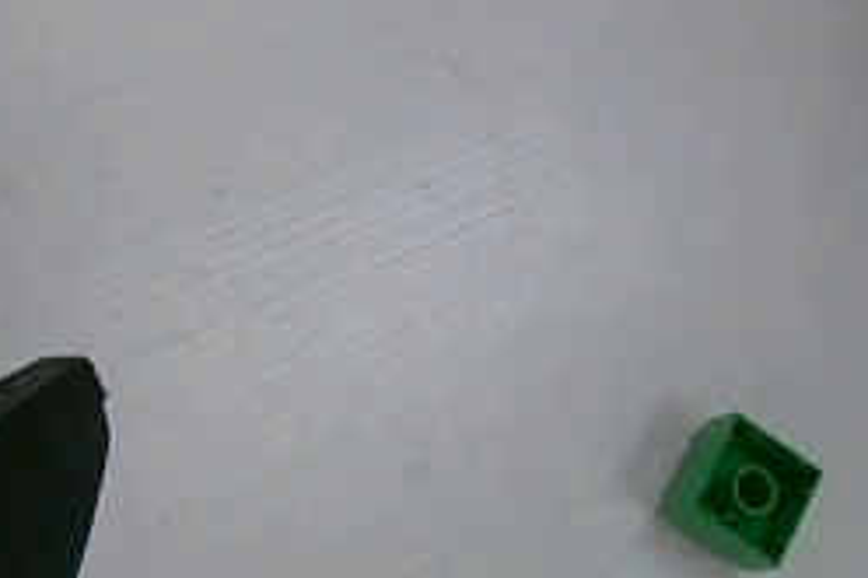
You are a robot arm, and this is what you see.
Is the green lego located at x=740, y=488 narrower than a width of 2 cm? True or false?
False
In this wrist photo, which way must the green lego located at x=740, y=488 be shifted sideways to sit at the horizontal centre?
left
